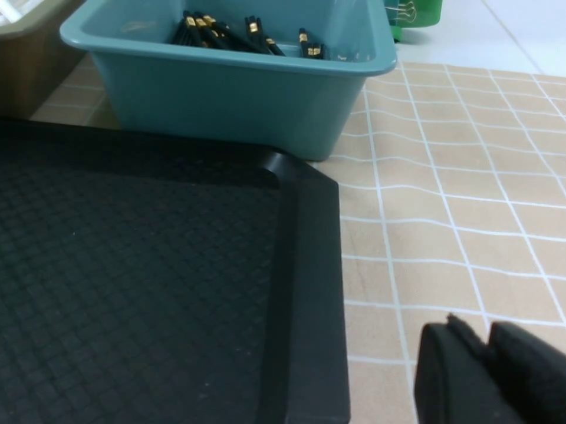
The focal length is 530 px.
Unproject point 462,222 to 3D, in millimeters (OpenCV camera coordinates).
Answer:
(128, 7, 384)

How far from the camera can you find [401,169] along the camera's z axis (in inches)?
16.94

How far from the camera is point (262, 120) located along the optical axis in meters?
0.396

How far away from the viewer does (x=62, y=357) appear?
26.1cm

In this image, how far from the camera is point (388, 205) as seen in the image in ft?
1.290

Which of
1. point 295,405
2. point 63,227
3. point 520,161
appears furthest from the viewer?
point 520,161

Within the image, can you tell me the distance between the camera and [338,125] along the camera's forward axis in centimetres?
40.2

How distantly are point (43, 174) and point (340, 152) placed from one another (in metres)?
0.228

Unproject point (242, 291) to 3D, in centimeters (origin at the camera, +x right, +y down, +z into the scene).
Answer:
(-2.4, 4.6, 30.7)

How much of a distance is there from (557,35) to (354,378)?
0.636 metres

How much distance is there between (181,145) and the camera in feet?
1.318

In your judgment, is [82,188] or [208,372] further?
[82,188]

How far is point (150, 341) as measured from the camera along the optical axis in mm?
273

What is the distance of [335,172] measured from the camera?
1.385 ft

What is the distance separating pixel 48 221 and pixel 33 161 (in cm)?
7.1

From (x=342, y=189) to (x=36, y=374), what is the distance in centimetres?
24.1

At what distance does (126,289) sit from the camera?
0.983 feet

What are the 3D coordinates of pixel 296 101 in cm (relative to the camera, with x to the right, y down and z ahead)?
(1.0, -7.7, 37.6)

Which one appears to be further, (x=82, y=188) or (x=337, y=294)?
(x=82, y=188)

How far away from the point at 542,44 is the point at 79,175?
0.590 metres

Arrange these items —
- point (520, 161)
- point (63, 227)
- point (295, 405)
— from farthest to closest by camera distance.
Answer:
point (520, 161) → point (63, 227) → point (295, 405)

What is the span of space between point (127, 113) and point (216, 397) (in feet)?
0.784

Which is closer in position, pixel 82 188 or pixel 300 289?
pixel 300 289
